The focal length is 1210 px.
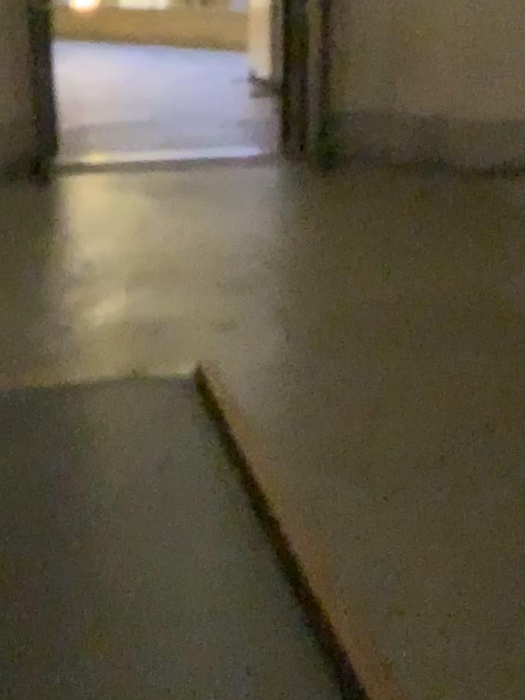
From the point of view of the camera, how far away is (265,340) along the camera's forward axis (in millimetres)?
4441

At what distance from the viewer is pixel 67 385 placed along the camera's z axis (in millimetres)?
3957

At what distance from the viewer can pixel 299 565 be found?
7.94ft

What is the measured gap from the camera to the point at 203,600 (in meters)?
2.44

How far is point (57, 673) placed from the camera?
2166 mm

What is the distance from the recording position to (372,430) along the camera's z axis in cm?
369

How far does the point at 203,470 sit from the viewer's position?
3155 millimetres

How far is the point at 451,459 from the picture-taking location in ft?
11.5

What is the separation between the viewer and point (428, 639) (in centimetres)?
263
